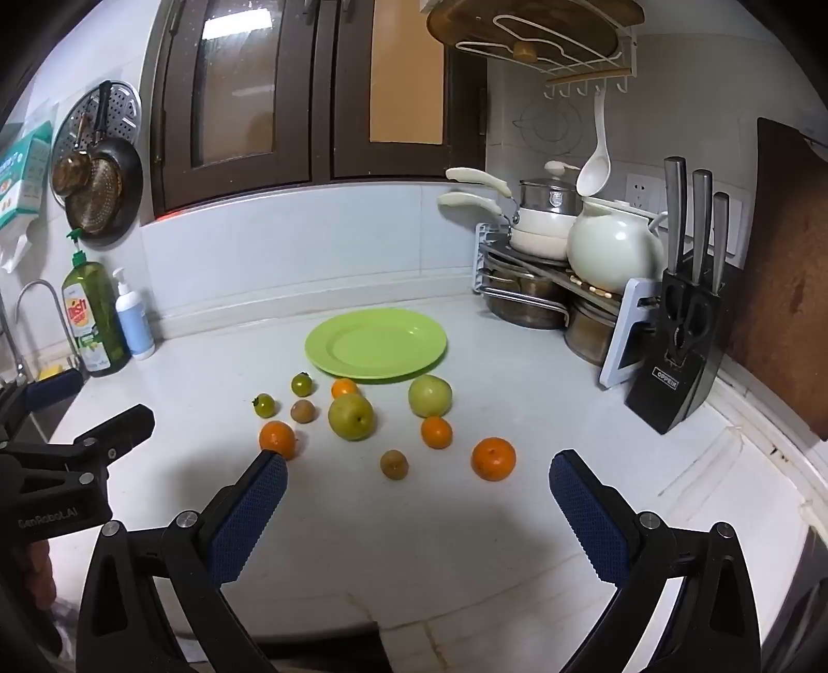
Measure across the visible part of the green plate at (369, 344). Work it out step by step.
Actual span ≈ 21.5 cm
Opposite edges: (305, 348), (446, 339)
Span in the image = √((446 − 305)² + (348 − 339)²) = 141 px
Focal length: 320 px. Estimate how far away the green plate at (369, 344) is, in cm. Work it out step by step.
Distance = focal length × actual span ÷ span in the image = 320 × 21.5 ÷ 141 = 48.8 cm
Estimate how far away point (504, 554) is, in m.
0.21
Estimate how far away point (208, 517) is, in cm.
6.3
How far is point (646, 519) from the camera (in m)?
0.06
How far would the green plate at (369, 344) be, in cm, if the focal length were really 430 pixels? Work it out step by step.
Distance = focal length × actual span ÷ span in the image = 430 × 21.5 ÷ 141 = 65.6 cm
